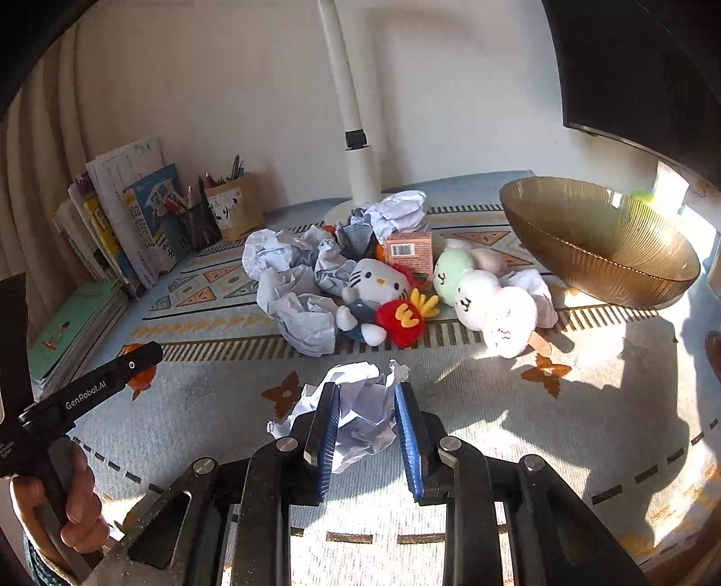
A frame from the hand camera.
[request] If the robot grabbed at the view's centre and missed the ribbed amber bowl @ (554, 218), on which side of the ribbed amber bowl @ (554, 218) did that attempt land, right or left?
[reply] Left
[request] If every pixel's y were replaced by height minus y, which side would the ribbed amber bowl @ (554, 218) land on, left or right?
[reply] Right
